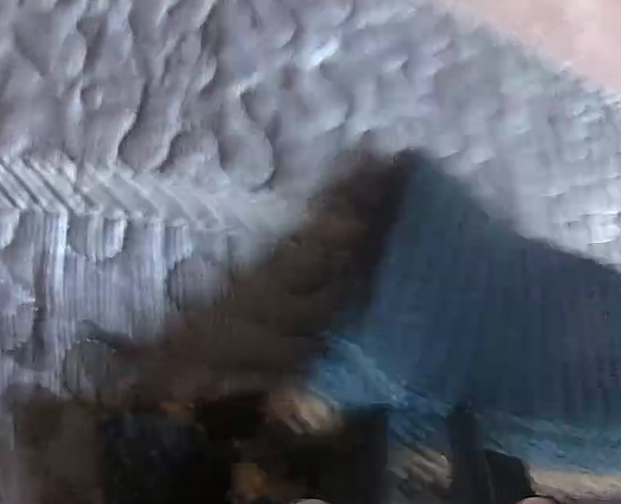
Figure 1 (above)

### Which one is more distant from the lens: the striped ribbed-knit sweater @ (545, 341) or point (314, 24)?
I think point (314, 24).

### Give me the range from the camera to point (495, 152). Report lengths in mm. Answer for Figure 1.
About 204mm from the camera.

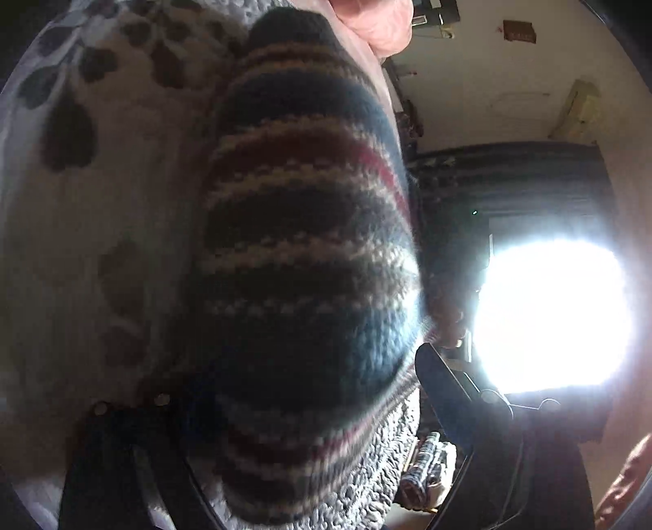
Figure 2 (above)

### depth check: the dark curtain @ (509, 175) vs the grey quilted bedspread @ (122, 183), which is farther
It's the dark curtain.

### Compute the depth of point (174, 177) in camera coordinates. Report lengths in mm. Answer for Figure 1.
It's 148mm away.

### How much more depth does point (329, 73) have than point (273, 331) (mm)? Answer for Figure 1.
My estimate is 43mm.

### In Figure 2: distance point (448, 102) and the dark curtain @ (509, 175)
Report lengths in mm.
Roughly 822mm in a straight line.

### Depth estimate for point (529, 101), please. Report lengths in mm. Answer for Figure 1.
About 229mm from the camera.

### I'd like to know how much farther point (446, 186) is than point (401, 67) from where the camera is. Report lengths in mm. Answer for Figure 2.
It's 720mm deeper.

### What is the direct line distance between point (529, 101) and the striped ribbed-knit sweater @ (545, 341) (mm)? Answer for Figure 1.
They're about 135mm apart.

